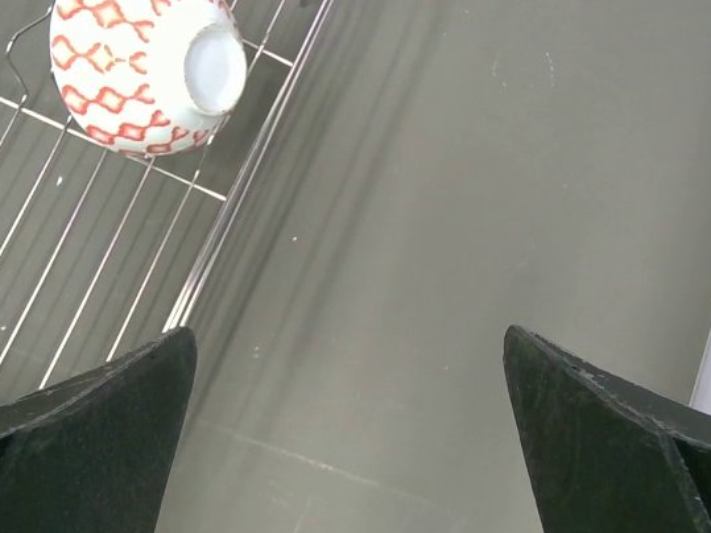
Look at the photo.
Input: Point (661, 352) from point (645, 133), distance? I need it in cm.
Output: roughly 18.5 centimetres
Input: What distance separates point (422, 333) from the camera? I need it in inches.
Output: roughly 15.3 inches
